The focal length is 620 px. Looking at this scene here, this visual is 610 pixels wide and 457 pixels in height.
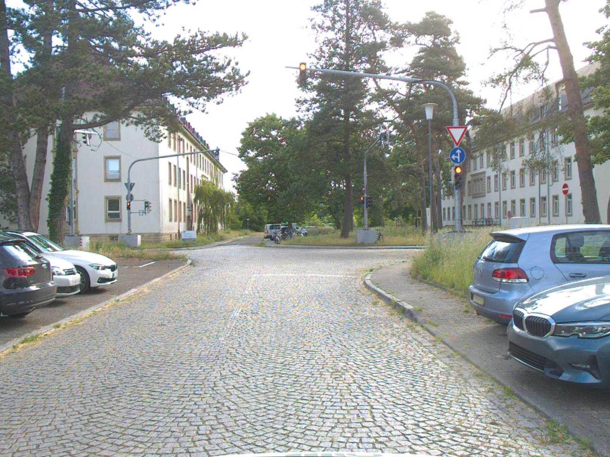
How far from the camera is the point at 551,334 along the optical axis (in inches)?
226

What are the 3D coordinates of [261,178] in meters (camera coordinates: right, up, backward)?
(-4.43, 4.82, -62.25)

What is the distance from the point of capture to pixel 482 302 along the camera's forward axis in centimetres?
860

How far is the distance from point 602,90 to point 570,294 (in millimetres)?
32329

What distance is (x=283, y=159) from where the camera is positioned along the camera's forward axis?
61996mm

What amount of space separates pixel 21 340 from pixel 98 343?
1575mm

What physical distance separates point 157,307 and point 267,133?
53214mm

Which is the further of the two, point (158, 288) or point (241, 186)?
point (241, 186)

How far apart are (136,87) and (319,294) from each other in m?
18.3

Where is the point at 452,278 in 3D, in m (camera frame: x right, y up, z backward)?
(3.22, -1.04, -13.44)

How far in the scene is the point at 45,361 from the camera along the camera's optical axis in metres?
7.47

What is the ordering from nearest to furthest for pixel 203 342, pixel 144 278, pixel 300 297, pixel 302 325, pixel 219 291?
1. pixel 203 342
2. pixel 302 325
3. pixel 300 297
4. pixel 219 291
5. pixel 144 278

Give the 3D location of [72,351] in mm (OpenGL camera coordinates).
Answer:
(-3057, -1541, -8092)

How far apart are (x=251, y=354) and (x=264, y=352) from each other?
0.95 ft

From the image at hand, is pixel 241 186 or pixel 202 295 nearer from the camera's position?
pixel 202 295

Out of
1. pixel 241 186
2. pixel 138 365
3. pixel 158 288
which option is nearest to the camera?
pixel 138 365

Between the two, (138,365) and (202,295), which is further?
(202,295)

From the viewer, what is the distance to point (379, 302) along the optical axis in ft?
41.7

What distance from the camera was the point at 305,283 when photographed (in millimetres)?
16810

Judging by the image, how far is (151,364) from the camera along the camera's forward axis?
7.00 metres

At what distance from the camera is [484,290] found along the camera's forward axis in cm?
848

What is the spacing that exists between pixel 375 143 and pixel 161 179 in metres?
23.3

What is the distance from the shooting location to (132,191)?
55.4m
